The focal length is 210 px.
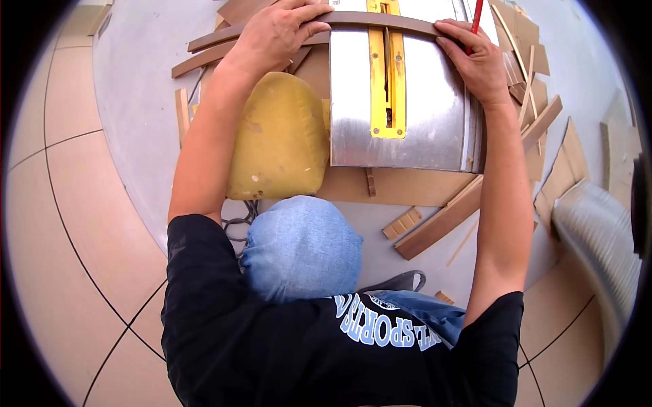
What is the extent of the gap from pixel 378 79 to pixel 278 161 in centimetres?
19.8

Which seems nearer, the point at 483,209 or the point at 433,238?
the point at 483,209

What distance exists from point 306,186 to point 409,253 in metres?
0.46

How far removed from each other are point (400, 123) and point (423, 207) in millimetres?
410

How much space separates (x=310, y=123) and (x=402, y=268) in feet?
1.91

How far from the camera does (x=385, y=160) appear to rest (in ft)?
0.94

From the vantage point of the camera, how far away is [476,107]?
245mm

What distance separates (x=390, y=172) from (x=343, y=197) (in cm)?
15.3

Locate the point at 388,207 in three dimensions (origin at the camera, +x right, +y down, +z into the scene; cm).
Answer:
(17.8, 0.6, 60.8)

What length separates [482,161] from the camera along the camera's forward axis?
0.27 m

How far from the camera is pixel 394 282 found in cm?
68.1

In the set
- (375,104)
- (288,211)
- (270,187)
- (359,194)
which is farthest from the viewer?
(359,194)

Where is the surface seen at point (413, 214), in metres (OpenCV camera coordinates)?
(0.255, 0.027, 0.599)

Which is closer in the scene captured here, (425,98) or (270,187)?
(425,98)

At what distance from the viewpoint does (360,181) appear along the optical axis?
57.1 cm

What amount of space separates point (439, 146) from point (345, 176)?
12.55 inches

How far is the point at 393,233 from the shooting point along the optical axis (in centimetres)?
63.1

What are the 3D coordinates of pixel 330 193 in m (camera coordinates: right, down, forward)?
(0.004, -0.034, 0.596)

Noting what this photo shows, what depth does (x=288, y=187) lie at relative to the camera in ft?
1.20

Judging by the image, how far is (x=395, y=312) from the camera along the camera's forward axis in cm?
27.6

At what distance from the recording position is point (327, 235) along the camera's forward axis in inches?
8.43

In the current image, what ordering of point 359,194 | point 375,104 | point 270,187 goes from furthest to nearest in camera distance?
point 359,194 > point 270,187 > point 375,104

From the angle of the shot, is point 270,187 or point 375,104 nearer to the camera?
point 375,104
